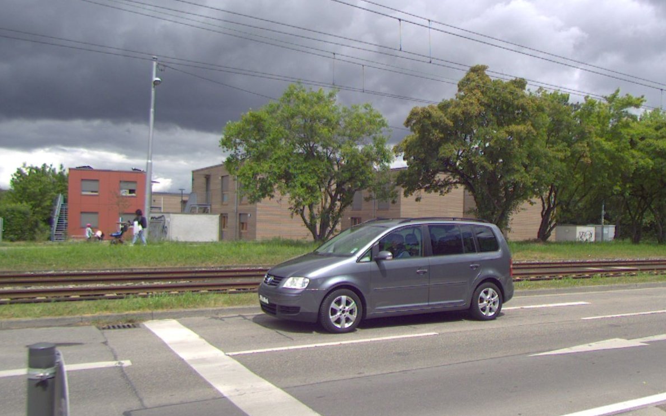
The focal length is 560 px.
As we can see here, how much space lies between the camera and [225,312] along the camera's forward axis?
937cm

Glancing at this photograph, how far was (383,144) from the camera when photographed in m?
23.9

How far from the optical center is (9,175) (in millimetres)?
44455

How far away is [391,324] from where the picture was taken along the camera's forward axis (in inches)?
327

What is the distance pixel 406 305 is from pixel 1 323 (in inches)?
228

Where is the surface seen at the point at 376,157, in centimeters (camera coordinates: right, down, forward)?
(197, -218, 2486)

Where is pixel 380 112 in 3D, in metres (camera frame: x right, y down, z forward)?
(2.13, -4.03, 24.47)

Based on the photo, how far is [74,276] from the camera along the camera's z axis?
13838mm

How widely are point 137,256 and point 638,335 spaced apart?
1488 centimetres

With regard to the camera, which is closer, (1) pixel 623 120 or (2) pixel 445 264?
(2) pixel 445 264

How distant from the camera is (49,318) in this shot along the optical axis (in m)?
8.27

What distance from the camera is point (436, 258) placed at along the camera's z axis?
28.0ft

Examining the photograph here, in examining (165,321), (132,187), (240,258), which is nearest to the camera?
(165,321)

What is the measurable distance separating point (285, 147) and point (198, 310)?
13.9m

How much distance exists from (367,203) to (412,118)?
2422cm

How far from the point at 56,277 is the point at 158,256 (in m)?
4.41

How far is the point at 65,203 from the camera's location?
5143cm

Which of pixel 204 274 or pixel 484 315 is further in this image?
pixel 204 274

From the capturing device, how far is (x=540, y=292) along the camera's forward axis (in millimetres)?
11854

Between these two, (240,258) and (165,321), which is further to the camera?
(240,258)

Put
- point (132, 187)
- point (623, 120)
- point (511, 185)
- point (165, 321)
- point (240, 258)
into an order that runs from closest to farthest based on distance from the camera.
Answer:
point (165, 321)
point (240, 258)
point (511, 185)
point (623, 120)
point (132, 187)

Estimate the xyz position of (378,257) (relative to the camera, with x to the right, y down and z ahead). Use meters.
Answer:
(0.68, 0.71, 8.24)

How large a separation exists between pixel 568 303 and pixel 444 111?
15.9m
